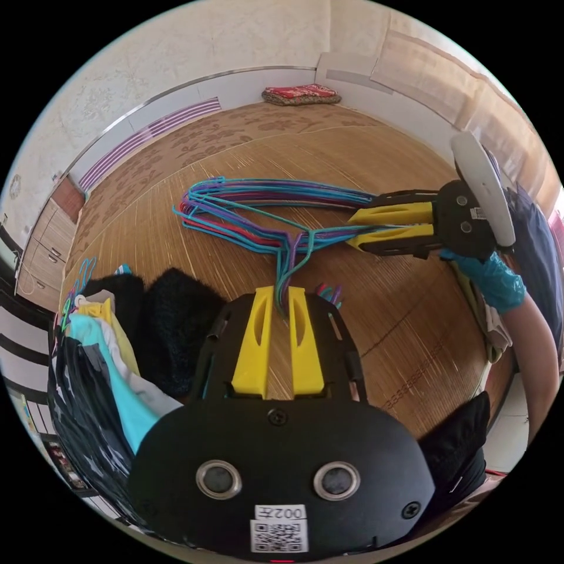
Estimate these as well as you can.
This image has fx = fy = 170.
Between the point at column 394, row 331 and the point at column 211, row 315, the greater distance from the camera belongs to the point at column 394, row 331.
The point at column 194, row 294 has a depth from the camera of 25.9 cm.
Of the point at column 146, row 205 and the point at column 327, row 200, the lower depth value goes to the point at column 327, row 200.
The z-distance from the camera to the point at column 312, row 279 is 33.3 cm.
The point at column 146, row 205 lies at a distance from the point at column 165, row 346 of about 59.8 cm.
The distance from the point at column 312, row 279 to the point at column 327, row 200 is 18.9 cm.
